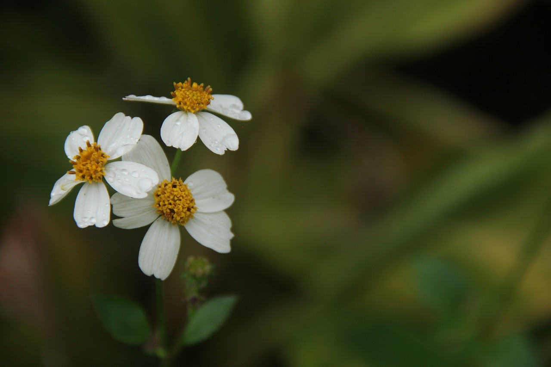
Exceeds 5cm in width: the daisy flower at (173, 211)? Answer yes or no.
Answer: no
Any idea how wide the flower cluster is? In centimeters, please. Number only.
Answer: 4.8
Looking at this picture, how long is the white petal at (159, 249)? In centimeters, please. Number only.
Answer: 1.3
Do you know how wide the yellow disc floret at (174, 202) is? In centimeters, please. Number only.
Answer: 0.9
Not the length, the width: how wide is the white petal at (159, 249)? In centimeters, please. Number only.
Answer: 0.8
